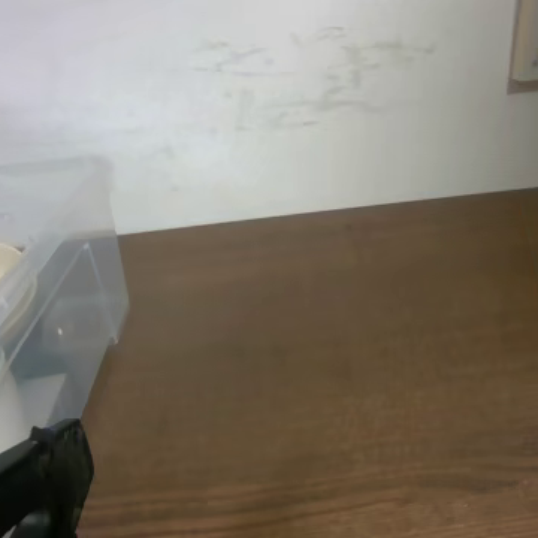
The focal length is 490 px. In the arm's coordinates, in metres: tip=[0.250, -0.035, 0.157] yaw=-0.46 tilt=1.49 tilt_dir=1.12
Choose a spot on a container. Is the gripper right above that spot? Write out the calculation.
Container: at (3, 380)
Spot straight below the gripper: below the picture
Offset right in the picture ≈ -0.153 m
Offset up in the picture ≈ 0.102 m
Picture right, in the arm's axes = (cos(yaw), sin(yaw)) = (cos(-0.46), sin(-0.46)) = (0.896, -0.444)
Picture up, in the arm's axes = (-sin(yaw), cos(yaw)) = (0.444, 0.896)
Move = offset right * picture right + offset up * picture up = -0.153 * (0.896, -0.444) + 0.102 * (0.444, 0.896) = (-0.092, 0.159) m
Target = tip + move = (0.250, -0.035) + (-0.092, 0.159) = (0.158, 0.124) m
Length of the move = sqrt((-0.092)^2 + 0.159^2) = 0.184 m
Lined up (within 0.02 m)? 0.184 >= 0.02, so no
